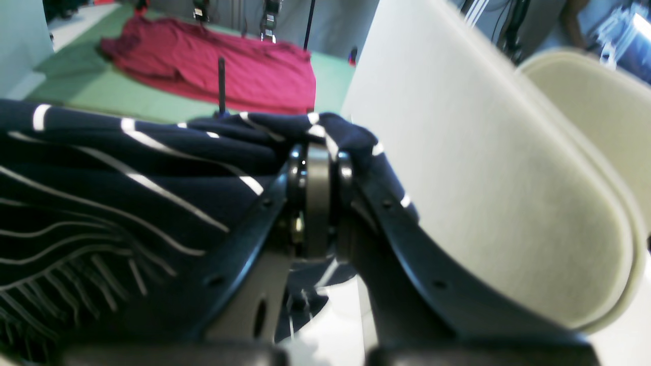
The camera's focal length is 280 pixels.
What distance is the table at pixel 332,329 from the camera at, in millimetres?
506
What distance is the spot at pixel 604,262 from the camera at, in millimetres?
178
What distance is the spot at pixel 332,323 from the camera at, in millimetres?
513
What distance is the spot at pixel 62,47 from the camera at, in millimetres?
877
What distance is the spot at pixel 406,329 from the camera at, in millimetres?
63
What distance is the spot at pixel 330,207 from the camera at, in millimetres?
96
